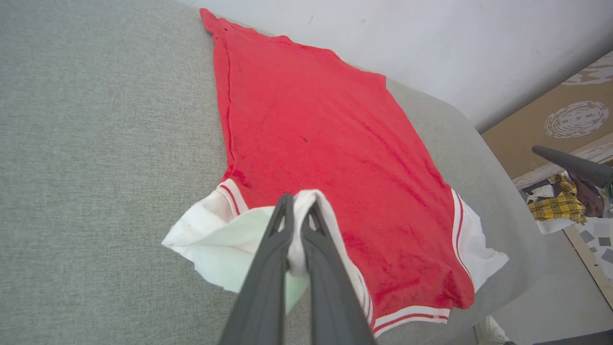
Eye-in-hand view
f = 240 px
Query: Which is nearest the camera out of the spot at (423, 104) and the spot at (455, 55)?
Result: spot at (423, 104)
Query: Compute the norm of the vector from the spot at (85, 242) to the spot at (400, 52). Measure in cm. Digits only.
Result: 76.9
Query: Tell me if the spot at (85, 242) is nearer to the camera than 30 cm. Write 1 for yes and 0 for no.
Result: 1
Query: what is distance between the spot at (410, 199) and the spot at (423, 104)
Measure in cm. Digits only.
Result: 31.0
